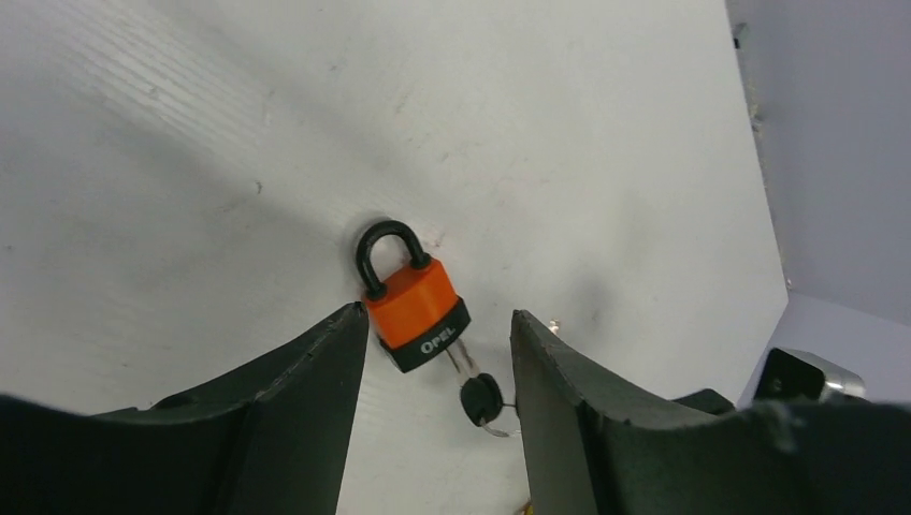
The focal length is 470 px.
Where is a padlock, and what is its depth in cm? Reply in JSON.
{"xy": [416, 306], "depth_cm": 21.9}
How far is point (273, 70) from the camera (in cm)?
16.7
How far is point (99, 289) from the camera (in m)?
0.15
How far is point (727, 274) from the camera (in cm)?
56.5
